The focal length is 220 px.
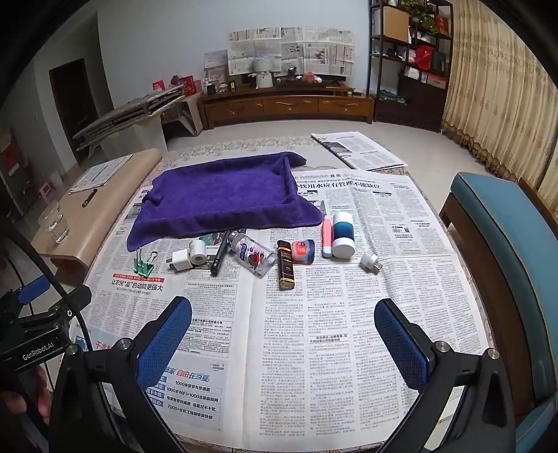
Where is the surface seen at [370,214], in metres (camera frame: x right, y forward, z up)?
(0.170, 0.396, 0.045)

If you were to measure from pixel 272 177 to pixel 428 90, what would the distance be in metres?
2.635

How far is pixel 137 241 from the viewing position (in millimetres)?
371

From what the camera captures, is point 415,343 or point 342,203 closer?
point 415,343

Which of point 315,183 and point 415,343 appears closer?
point 415,343

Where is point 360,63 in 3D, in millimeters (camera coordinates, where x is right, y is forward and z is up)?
(895, 1758, 2020)

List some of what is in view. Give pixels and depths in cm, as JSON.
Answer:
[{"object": "purple towel", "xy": [223, 195], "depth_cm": 45.4}]

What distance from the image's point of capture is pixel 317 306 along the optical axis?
284 millimetres

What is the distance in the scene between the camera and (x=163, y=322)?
76 mm

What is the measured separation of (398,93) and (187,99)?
2461 mm

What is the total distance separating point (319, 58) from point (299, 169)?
78.10 inches

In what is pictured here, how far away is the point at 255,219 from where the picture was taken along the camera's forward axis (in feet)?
1.237

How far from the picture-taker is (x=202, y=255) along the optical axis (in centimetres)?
32.8

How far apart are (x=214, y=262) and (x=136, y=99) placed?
2848 millimetres

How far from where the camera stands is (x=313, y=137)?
2.151 ft

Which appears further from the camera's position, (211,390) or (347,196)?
(347,196)

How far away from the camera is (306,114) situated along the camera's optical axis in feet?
6.506

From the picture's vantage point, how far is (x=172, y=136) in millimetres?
2035
